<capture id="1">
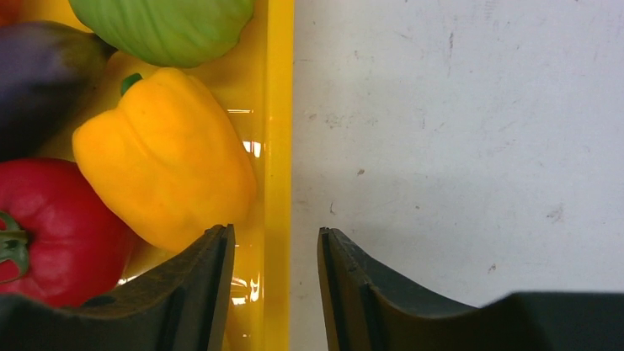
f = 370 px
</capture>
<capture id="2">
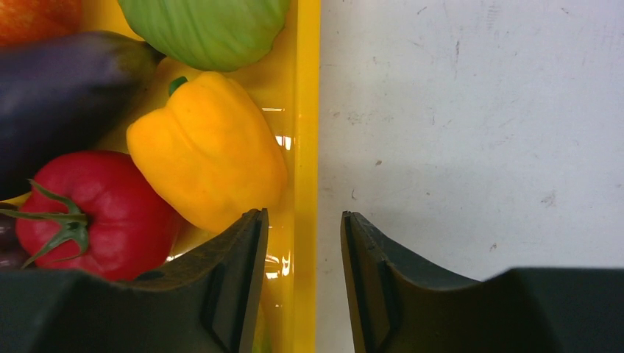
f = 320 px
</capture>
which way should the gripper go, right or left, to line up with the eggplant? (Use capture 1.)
left
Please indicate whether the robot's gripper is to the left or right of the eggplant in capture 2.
right
